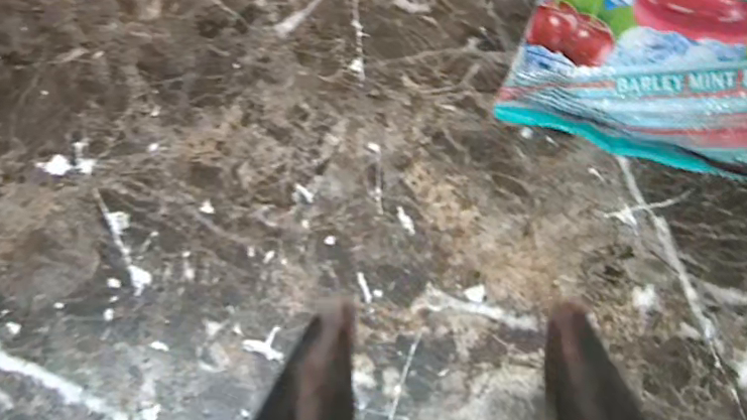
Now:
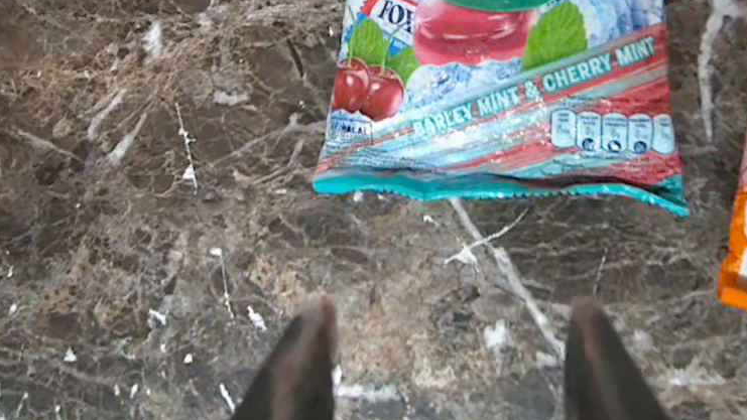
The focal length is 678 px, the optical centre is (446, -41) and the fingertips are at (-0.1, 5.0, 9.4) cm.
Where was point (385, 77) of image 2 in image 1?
[595, 27]
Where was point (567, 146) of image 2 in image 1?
out of view
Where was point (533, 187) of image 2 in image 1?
[721, 170]
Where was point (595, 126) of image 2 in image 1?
out of view
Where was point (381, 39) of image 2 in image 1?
out of view
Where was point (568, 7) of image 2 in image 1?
out of view
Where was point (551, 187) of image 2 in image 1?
[739, 175]
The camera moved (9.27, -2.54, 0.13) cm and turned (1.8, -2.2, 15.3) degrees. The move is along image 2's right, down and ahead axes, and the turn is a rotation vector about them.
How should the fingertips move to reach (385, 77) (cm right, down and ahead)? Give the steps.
Same point in image 1: (595, 27)
Lens distortion: small
Without the rotation = (595, 27) rotated by (-1.8, 2.2, -15.3) degrees = (638, 3)
Shift in x = 638 − 385 = 253 px
Pixels from centre = 638 − 446 = 192 px
Depth = (focal length × move right − pixels from centre × move ahead) / shift = (678 × 9.27 − 192 × 0.13) / 253 = (6285.06 − 24.96) / 253 = 6260.1 / 253 = 24.7 cm
Right of the camera ≈ -2.2 cm
Down from the camera ≈ 4.0 cm
Offset = (right, down, depth) − fingertips = (-2.2, 4.0, 24.7) − (-0.1, 5.0, 9.4) = (-2.1, -1.0, 15.3) cm
Between the fingers? no
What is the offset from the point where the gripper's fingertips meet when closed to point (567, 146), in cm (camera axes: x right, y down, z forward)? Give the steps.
Same point in image 1: out of view, so can't triangulate
Estimated depth ≈ 22.8 cm
Right of the camera ≈ 4.0 cm
Down from the camera ≈ 5.9 cm
Offset = (right, down, depth) − fingertips = (4.0, 5.9, 22.8) − (-0.1, 5.0, 9.4) = (4.1, 0.9, 13.4) cm
Between the fingers? no
